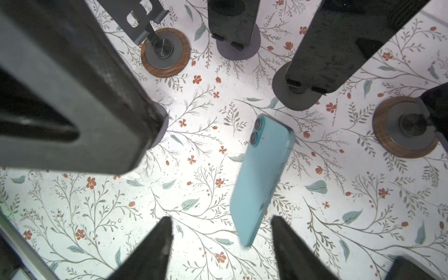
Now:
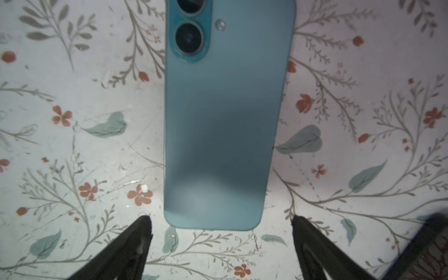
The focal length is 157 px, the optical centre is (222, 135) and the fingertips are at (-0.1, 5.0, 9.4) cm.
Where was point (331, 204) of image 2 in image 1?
[333, 227]
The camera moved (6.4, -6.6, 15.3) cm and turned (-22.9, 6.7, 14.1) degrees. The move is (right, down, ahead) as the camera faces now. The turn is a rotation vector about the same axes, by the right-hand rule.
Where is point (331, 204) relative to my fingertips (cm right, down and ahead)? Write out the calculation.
In image 1: (333, 227)
Lens distortion: small
Corrected for the turn = (333, 227) rotated by (22.9, -6.7, -14.1) degrees = (307, 131)
Parallax in y = 131 - 204 = -73 px
Pixels from centre = 131 - 135 = -4 px
Depth = (focal length * move down - pixels from centre * move ahead) / parallax = (157 * (-6.6) - (-4) * 15.3) / (-73) = (-1036.2 - (-61.2)) / (-73) = -975 / (-73) = 13.4 cm
Right of the camera ~ 9.4 cm
Down from the camera ~ 5.5 cm
From the fingertips = (right, down, depth) - fingertips = (9.4, 5.5, 13.4) - (-0.1, 5.0, 9.4) = (9.5, 0.5, 4.0) cm
Between the fingers? no
